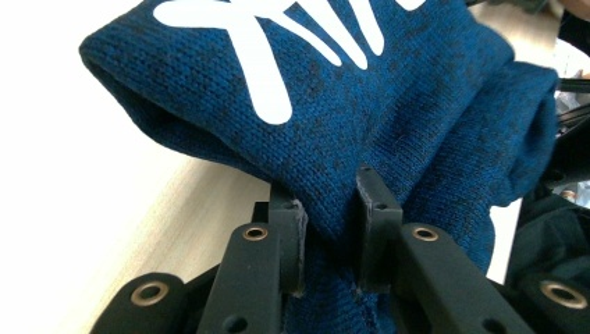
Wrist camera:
Q1. please estimate depth for the spot at (125, 187)
A1. The depth is 138 millimeters.

Q2. So how far is the spot at (344, 306) from the spot at (9, 208)?
A2. 138 millimeters

Q3. From where the camera stands, is the spot at (9, 208) or the spot at (308, 315) closer?
A3. That's the spot at (308, 315).

